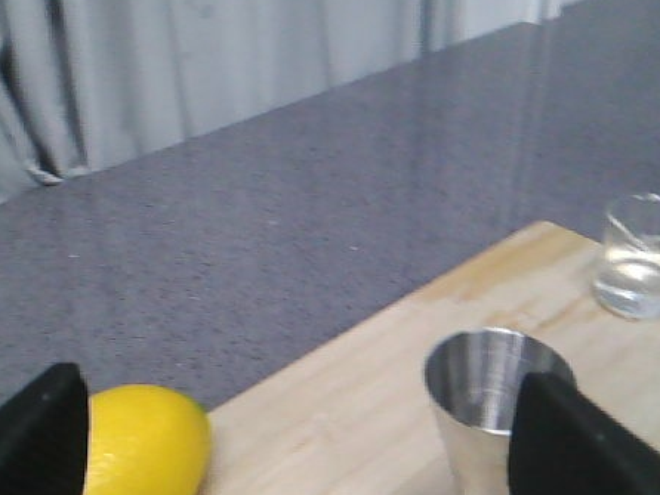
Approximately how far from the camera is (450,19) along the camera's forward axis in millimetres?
933

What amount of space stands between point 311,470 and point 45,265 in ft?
0.938

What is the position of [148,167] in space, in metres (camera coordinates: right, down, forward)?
(-0.166, -0.073, 0.662)

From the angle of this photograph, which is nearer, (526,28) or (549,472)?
(549,472)

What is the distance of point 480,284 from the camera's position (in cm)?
47.1

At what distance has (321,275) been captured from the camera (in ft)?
1.689

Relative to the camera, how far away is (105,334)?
466mm

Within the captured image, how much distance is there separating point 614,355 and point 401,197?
0.780 feet

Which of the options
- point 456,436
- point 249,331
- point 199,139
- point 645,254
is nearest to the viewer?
point 456,436

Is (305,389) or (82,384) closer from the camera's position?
(82,384)

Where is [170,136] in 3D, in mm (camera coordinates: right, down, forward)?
(-159, -111, 722)

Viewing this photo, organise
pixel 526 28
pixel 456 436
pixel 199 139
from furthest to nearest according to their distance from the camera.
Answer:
1. pixel 526 28
2. pixel 199 139
3. pixel 456 436

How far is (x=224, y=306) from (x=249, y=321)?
0.080 ft

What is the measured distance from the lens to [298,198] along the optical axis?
1.995 feet

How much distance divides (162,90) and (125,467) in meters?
0.487

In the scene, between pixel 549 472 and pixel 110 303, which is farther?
pixel 110 303

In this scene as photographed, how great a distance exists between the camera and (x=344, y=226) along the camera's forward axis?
1.865 ft

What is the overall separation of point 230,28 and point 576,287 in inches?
17.51

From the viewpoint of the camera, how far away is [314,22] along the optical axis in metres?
0.773

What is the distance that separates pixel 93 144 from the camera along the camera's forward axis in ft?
2.131

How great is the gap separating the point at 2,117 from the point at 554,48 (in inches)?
25.58

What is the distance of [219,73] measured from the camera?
2.442ft

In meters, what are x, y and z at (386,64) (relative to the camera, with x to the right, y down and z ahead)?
(0.069, -0.222, 0.877)
